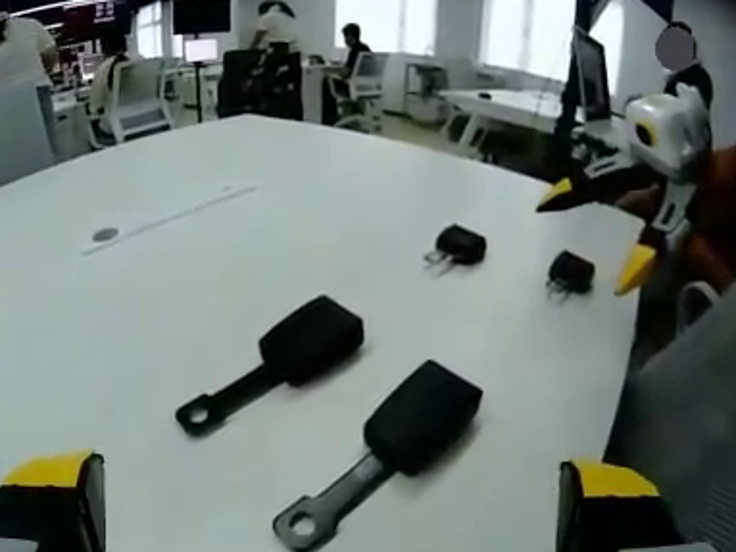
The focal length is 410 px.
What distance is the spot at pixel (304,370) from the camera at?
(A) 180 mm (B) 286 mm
B
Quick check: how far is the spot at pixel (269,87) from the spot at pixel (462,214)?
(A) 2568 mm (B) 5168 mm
A
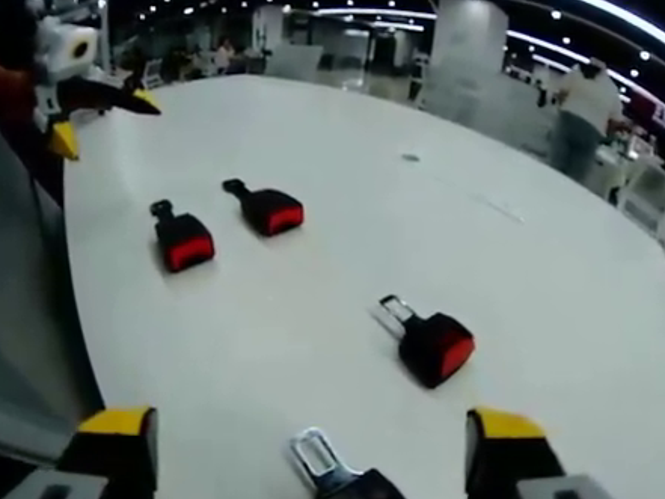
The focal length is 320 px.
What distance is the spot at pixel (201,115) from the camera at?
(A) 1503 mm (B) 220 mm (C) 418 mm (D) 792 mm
D
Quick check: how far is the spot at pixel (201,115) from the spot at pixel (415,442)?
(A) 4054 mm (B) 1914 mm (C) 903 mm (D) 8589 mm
C
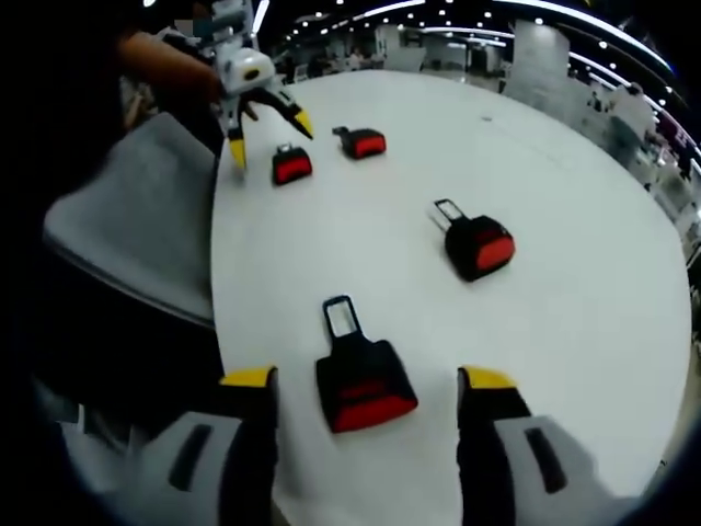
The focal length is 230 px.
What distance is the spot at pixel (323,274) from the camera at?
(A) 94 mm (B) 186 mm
B
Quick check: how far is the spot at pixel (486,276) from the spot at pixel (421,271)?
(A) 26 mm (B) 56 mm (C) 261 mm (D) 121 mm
B
